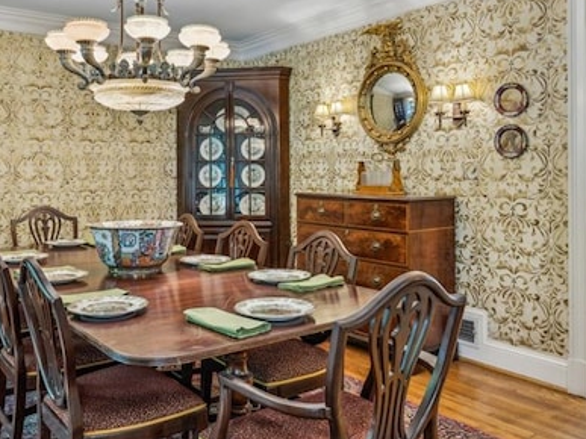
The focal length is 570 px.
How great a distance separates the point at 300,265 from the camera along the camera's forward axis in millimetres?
4459

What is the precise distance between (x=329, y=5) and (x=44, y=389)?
361 cm

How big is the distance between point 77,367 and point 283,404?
1.30 metres

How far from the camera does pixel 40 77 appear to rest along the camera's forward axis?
15.1ft

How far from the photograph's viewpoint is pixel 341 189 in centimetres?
484

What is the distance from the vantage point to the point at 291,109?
5.31 m

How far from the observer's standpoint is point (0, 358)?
2432mm

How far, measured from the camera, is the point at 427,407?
1.63 meters

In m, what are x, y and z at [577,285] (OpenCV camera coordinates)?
(1.57, 0.36, 3.35)

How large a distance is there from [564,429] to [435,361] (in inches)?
62.6

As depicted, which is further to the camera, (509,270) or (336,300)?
(509,270)

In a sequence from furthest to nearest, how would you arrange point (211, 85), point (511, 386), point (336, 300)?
point (211, 85), point (511, 386), point (336, 300)

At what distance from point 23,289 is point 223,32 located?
396 cm

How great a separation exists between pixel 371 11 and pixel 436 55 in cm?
72

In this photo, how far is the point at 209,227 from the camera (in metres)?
5.30

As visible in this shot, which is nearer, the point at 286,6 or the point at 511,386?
the point at 511,386

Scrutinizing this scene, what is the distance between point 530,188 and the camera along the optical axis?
3.55 meters

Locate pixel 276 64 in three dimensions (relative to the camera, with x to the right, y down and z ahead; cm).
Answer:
(-17, -149, 541)

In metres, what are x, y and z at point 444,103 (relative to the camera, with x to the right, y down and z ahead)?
(1.02, -0.79, 3.97)

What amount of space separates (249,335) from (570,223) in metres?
2.35

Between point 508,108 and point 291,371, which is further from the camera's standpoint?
point 508,108

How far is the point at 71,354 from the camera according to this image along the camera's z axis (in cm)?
170

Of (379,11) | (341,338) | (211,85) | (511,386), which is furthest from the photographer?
(211,85)
